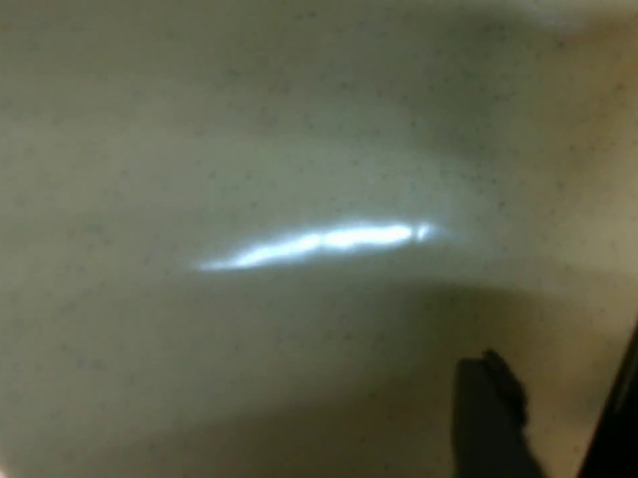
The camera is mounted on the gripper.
Given 17 cm, is the spot at (614, 99) nearer the camera than that?
Yes.
Given 7.2 cm, is the spot at (573, 204) nearer the camera than that?
No.
Given 30 cm, is the spot at (578, 155) nearer the camera than that?
Yes.
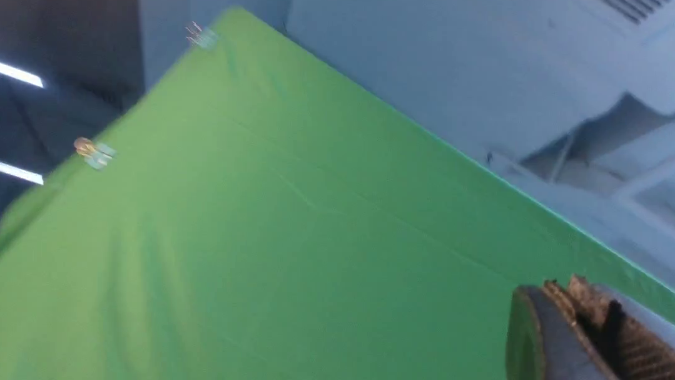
Given 30 cm, is the green backdrop at (259, 233) nearer the camera than that?
No.
Given 18 cm, is the spot at (151, 272) nearer the camera than that?
No.
Given 70 cm, is the spot at (224, 307) nearer the camera than that?
Yes.
